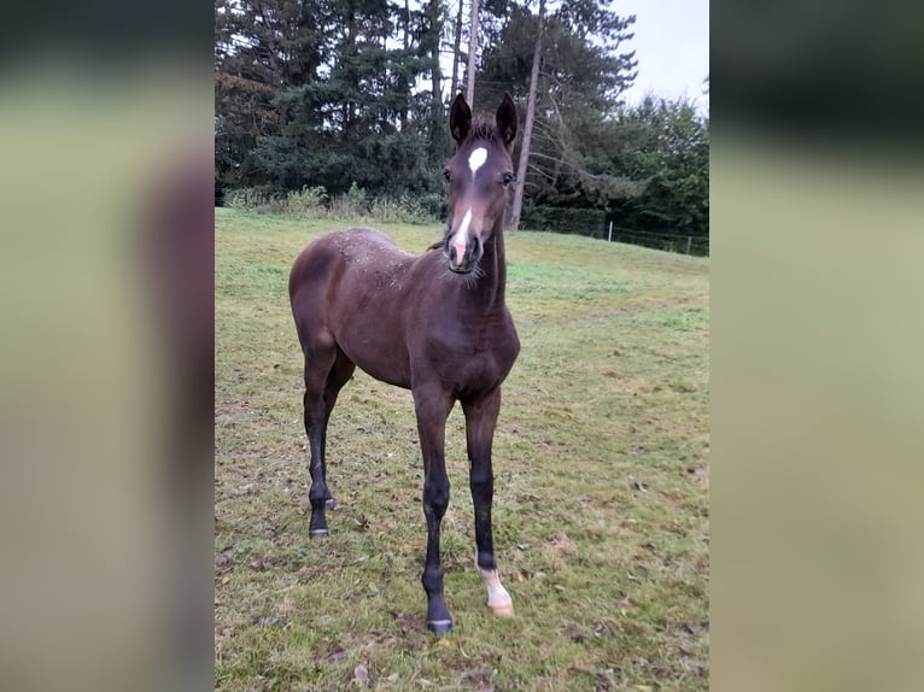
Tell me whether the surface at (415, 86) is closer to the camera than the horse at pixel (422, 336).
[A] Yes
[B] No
[B]
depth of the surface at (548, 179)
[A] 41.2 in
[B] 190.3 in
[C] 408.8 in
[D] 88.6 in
[D]
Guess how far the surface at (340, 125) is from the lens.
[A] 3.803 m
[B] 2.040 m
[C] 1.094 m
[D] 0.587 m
[B]
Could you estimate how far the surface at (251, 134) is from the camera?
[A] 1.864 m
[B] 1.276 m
[A]
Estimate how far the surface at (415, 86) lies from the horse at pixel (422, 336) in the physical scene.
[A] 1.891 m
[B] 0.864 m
[B]
